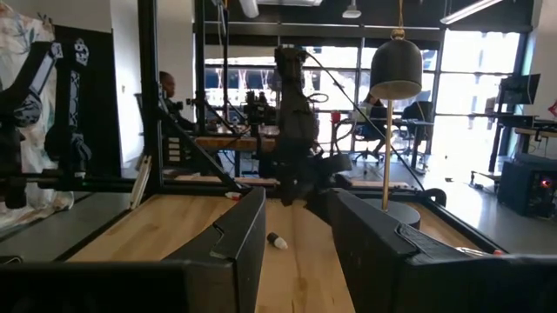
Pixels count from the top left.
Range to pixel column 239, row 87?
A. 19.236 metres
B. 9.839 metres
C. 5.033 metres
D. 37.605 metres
C.

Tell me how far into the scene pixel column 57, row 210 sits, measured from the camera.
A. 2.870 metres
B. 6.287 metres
A.

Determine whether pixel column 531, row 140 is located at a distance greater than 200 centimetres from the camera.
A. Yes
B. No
A.

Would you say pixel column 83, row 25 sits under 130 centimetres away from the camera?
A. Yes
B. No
B.

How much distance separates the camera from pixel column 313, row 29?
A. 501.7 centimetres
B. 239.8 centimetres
A.

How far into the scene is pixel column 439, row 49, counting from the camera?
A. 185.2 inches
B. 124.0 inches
A.

